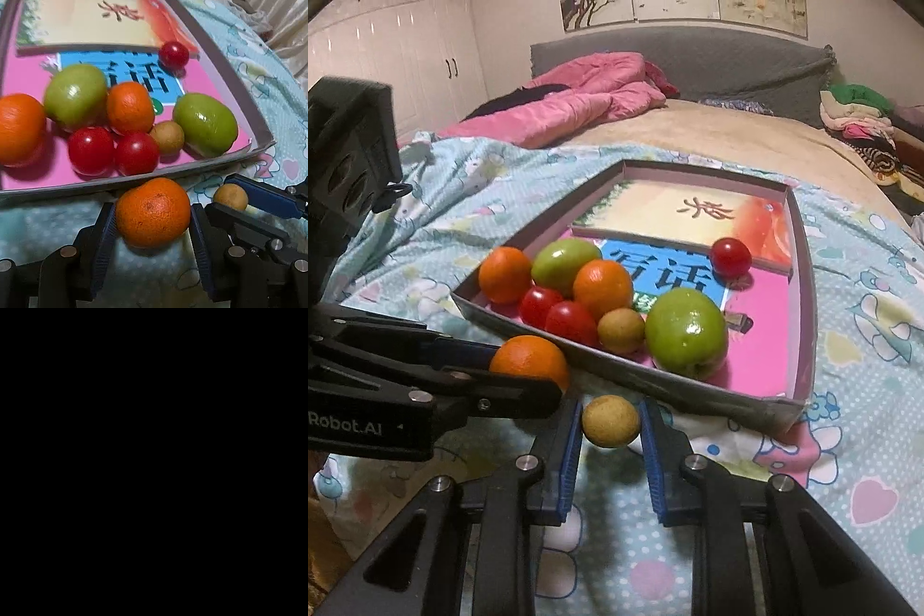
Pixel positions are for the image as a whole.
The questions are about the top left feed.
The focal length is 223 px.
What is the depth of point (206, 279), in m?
0.073
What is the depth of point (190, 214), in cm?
11.2
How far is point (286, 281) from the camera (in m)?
0.061
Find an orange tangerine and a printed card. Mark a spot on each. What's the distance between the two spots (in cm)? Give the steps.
Orange tangerine: at (153, 212), depth ≈ 10.1 cm
Printed card: at (88, 17), depth ≈ 19.9 cm
Gap in the image plane ≈ 18.6 cm
Depth gap = 19.9 − 10.1 = 9.8 cm
Total distance = √(gap in the image plane² + depth gap²) = √(18.6² + 9.8²) = 21.0 cm
